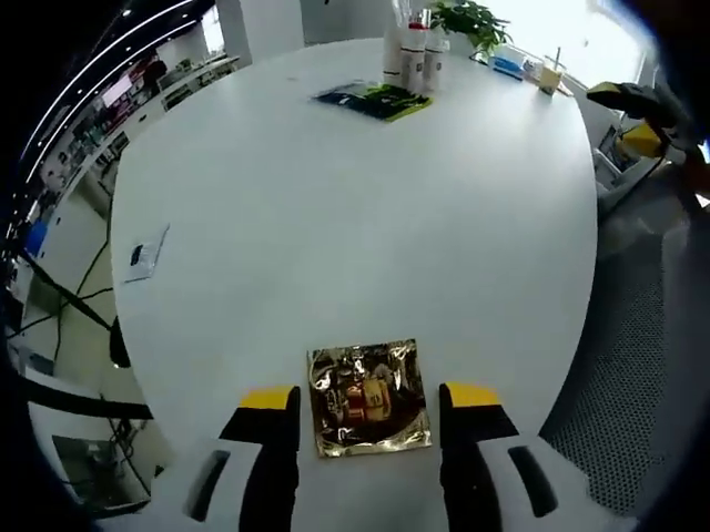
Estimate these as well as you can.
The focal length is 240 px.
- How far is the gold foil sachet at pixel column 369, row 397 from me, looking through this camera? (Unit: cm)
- 10.8 cm or so.
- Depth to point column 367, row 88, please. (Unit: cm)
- Point column 367, row 88 sits about 26.7 cm away.
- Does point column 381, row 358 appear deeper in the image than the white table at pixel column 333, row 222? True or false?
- false
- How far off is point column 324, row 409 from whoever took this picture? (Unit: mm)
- 105 mm.
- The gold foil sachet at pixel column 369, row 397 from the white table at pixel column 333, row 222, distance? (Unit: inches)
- About 4.4 in.
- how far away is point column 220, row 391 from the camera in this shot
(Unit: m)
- Point column 220, row 391 sits about 0.107 m away.
